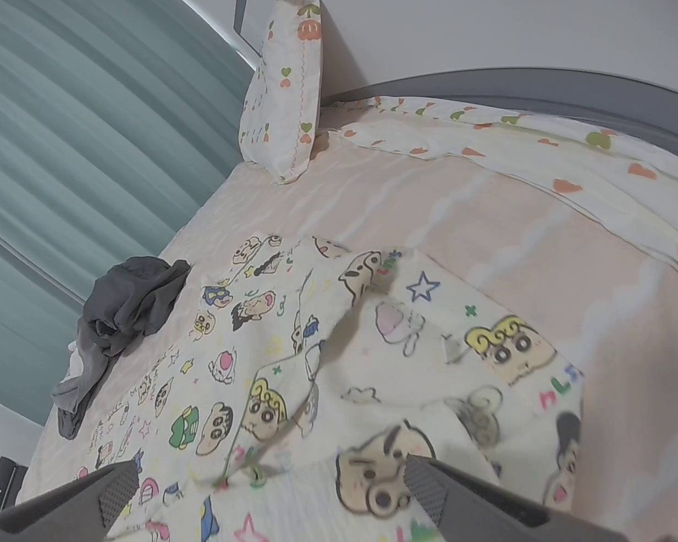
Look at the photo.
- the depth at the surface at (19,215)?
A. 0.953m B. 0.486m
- A. 0.953m
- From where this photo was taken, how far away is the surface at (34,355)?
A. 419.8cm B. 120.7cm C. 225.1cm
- B. 120.7cm
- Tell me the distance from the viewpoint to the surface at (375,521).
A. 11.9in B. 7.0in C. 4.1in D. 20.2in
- C. 4.1in
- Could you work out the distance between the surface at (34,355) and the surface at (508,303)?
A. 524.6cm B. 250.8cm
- B. 250.8cm
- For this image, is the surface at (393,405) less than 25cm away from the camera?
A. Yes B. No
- A. Yes
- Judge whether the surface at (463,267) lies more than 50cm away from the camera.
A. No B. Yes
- A. No
